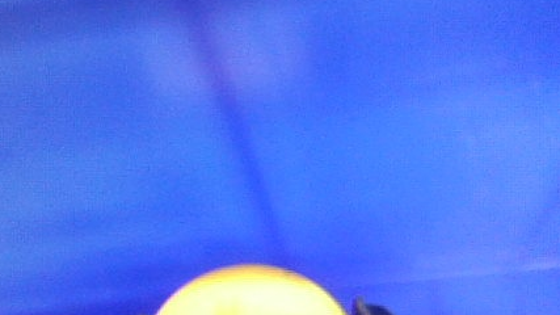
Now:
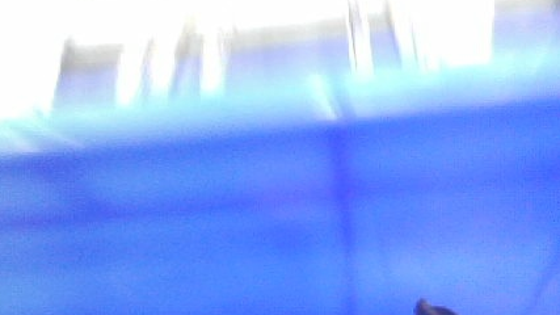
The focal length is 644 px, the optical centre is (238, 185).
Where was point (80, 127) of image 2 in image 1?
out of view
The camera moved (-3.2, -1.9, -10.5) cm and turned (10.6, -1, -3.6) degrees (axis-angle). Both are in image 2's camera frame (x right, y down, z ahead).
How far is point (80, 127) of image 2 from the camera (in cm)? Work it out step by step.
In image 1: out of view, so can't triangulate
Estimated depth ≈ 17.4 cm
